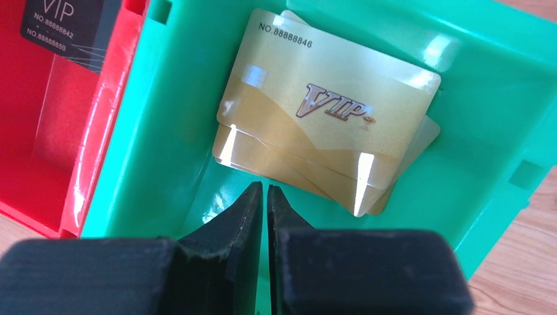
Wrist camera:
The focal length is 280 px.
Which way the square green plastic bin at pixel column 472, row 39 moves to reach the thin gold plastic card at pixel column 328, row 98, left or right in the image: left.
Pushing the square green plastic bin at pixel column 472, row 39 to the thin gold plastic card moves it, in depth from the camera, farther
